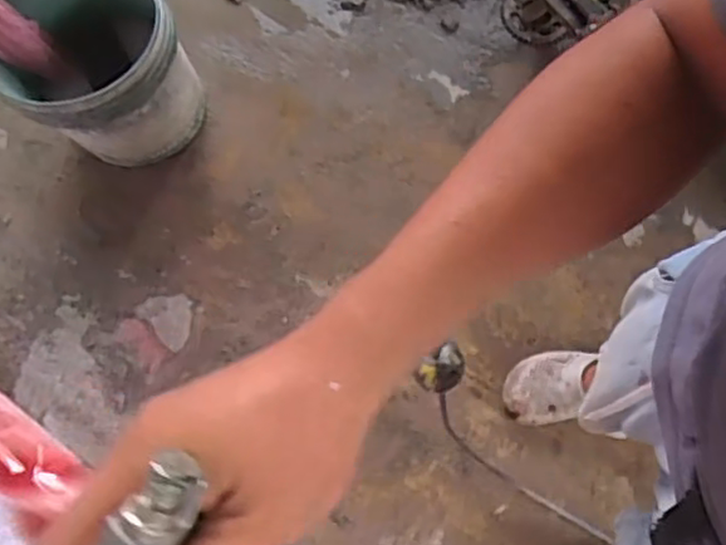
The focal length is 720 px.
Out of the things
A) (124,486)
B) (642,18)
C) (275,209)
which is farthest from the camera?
(275,209)

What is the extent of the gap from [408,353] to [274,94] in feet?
4.402

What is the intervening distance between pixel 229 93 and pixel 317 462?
1.403 metres

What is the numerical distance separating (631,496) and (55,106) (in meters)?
1.173

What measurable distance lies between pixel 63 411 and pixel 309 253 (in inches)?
20.35

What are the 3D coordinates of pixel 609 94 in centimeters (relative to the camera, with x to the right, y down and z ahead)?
(11.4, -8.2, 30.9)

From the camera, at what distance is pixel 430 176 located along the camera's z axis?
1.502m

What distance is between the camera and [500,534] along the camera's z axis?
1305 mm

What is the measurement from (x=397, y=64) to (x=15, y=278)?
87.4 centimetres

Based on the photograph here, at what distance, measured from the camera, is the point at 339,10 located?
5.191ft

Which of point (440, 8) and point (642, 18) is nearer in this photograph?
point (642, 18)

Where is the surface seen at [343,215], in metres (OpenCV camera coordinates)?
(-0.030, -0.127, 1.491)

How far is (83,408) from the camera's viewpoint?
143.7 centimetres

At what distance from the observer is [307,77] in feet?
5.116

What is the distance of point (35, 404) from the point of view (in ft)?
4.743

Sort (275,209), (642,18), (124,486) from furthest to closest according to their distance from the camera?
1. (275,209)
2. (642,18)
3. (124,486)

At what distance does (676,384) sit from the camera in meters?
0.479

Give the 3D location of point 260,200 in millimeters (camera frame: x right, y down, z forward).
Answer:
(-199, -159, 1510)

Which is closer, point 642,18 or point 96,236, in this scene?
point 642,18

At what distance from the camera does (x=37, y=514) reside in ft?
3.068

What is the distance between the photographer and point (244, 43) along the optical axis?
1.583m

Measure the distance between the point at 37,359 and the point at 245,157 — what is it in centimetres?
53.3
